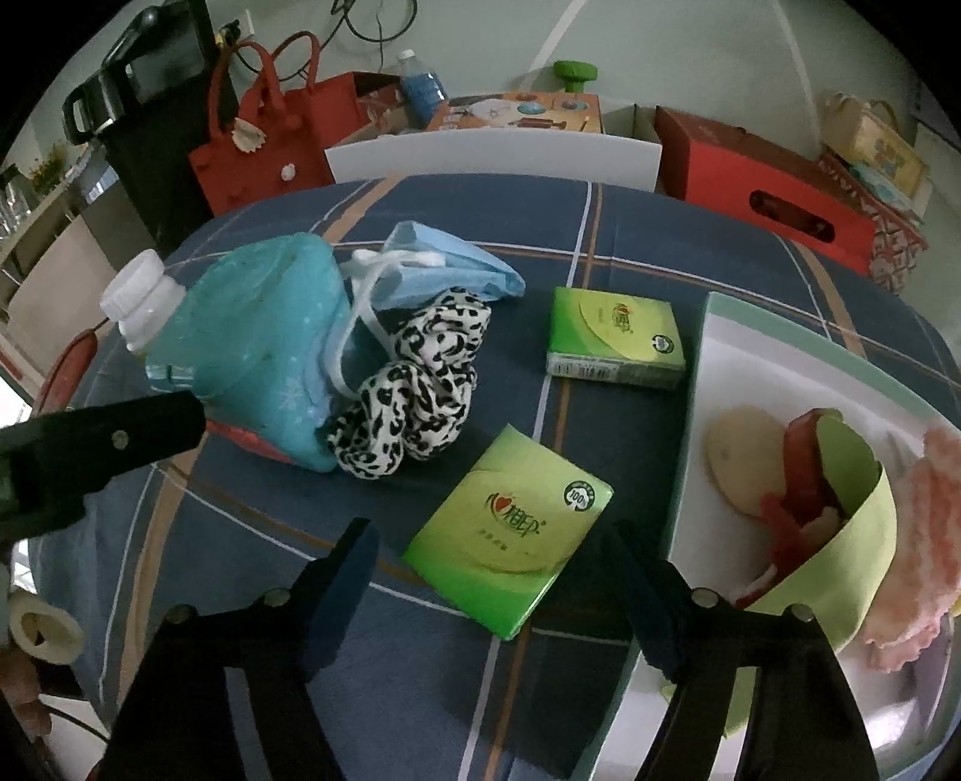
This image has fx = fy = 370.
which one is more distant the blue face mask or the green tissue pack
The blue face mask.
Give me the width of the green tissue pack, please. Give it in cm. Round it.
Around 5 centimeters.
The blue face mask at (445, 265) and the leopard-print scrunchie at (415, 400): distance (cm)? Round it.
Around 7 centimeters.
